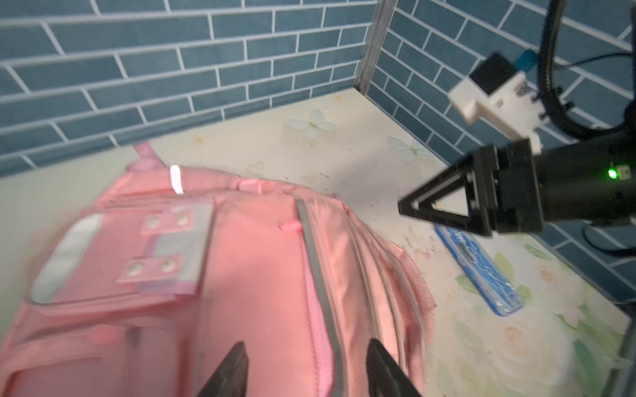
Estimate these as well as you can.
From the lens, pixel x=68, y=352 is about 17.8 centimeters away.
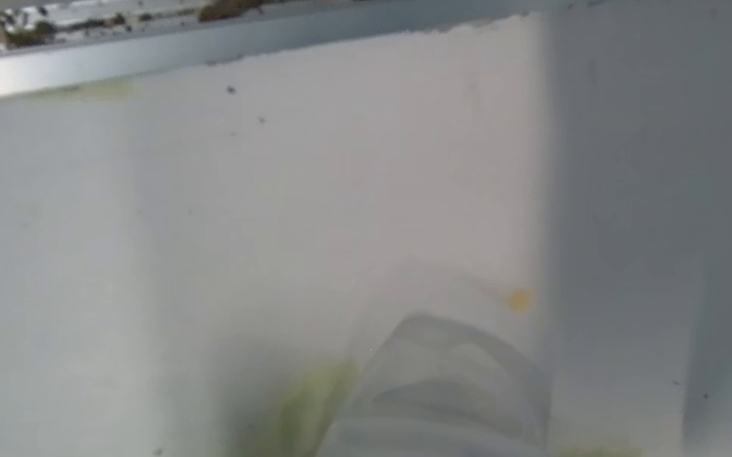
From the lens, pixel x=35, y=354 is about 9.1 centimeters away.
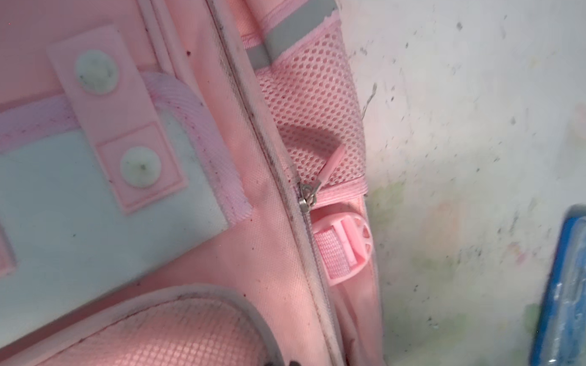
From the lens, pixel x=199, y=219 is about 10.4 centimeters away.
